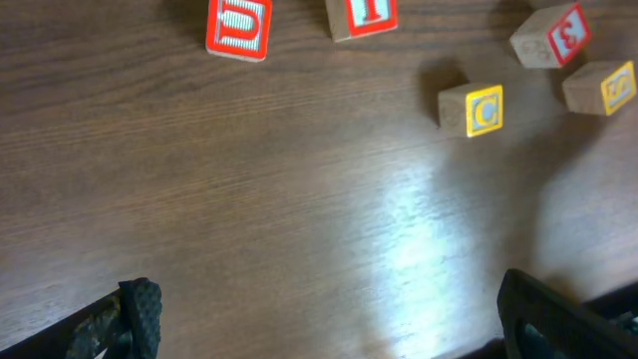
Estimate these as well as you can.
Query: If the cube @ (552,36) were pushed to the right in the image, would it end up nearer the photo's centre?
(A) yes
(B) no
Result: (B) no
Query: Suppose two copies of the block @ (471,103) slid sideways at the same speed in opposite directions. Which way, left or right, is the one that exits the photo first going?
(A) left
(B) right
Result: (B) right
